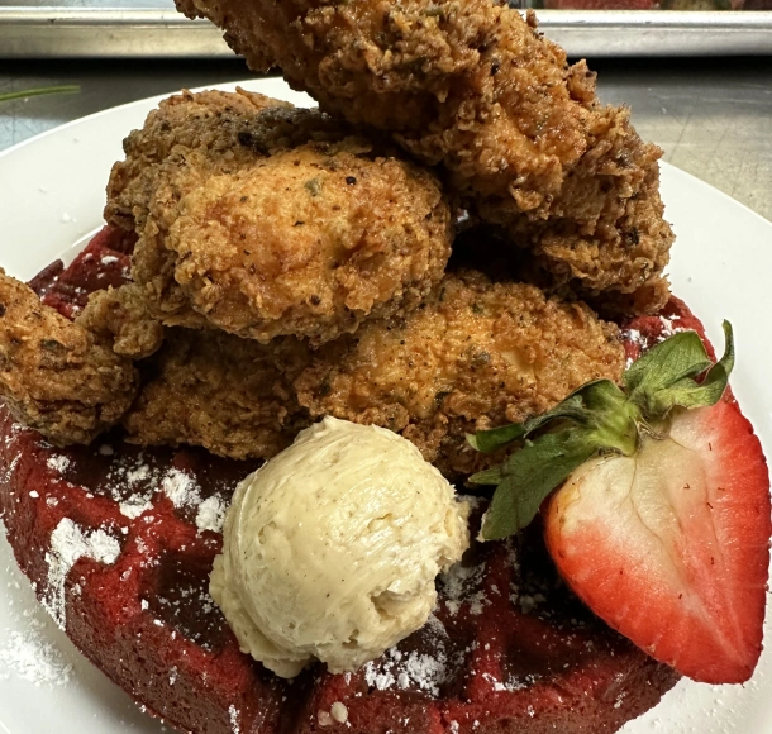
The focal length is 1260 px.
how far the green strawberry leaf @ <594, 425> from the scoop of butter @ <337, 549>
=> approximately 52 millimetres
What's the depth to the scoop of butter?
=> approximately 218 millimetres
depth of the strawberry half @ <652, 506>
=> approximately 227 millimetres
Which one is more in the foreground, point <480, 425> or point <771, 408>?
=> point <480, 425>
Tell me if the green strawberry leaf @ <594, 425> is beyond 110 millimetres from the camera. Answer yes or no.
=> yes
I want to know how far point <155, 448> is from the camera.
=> approximately 261 millimetres
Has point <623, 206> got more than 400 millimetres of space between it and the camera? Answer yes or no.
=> no
